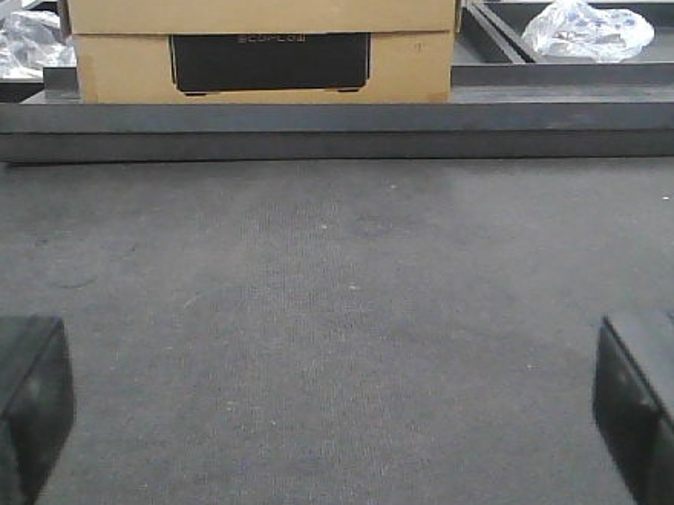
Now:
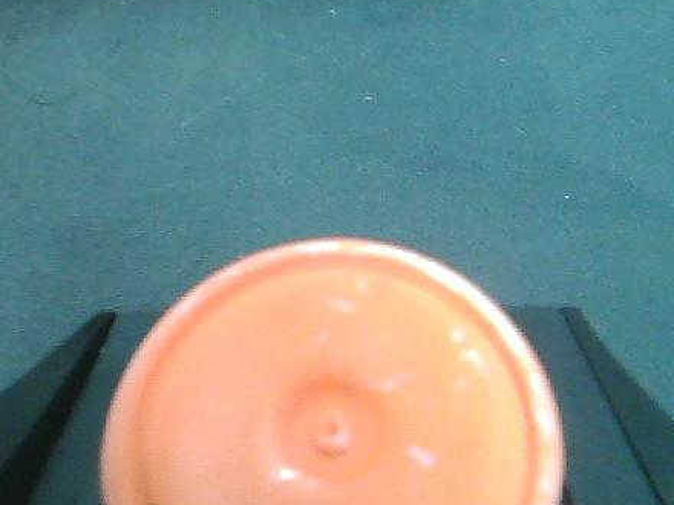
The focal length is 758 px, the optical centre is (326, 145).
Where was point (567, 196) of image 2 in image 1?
[529, 364]
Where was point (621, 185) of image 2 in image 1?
[576, 357]
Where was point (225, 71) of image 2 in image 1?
[227, 266]
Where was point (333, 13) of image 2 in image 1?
[323, 228]
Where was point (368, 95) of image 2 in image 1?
[351, 285]
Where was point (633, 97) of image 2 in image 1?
[583, 294]
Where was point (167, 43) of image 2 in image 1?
[178, 246]
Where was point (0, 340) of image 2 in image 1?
out of view
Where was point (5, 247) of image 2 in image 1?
hidden
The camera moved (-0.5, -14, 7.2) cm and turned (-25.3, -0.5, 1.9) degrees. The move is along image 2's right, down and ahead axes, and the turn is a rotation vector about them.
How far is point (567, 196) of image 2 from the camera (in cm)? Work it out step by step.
In image 1: (529, 364)
Lens distortion: small
Corrected for the turn = (529, 364) rotated by (25.3, 0.5, -1.9) degrees = (532, 16)
Parallax in y = 16 - 196 = -180 px
Pixels from centre = 16 - 145 = -129 px
Depth = (focal length * move down - pixels from centre * move ahead) / parallax = (758 * (-14) - (-129) * 7.2) / (-180) = (-10612 - (-928.8)) / (-180) = -9683.2 / (-180) = 53.8 cm
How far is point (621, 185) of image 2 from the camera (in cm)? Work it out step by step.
In image 1: (576, 357)
Lens distortion: small
Corrected for the turn = (576, 357) rotated by (25.3, 0.5, -1.9) degrees = (579, 8)
Parallax in y = 8 - 185 = -177 px
Pixels from centre = 8 - 145 = -137 px
Depth = (focal length * move down - pixels from centre * move ahead) / parallax = (758 * (-14) - (-137) * 7.2) / (-177) = (-10612 - (-986.4)) / (-177) = -9625.6 / (-177) = 54.4 cm
